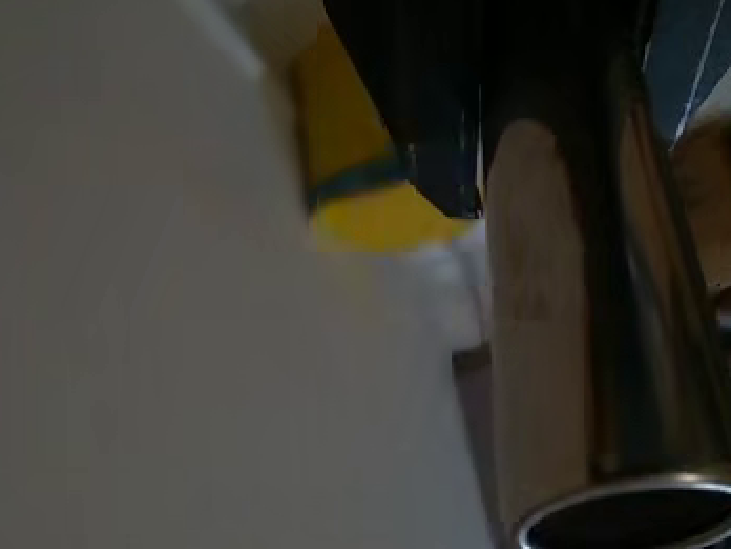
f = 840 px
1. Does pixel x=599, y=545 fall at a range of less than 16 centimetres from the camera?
yep
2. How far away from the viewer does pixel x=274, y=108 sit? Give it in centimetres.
95.9 centimetres
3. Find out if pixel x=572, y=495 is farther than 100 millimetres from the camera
nope
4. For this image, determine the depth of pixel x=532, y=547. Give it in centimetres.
7.1 centimetres
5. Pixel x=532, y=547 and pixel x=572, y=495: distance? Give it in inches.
0.4 inches
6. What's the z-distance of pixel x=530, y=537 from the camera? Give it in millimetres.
70 millimetres
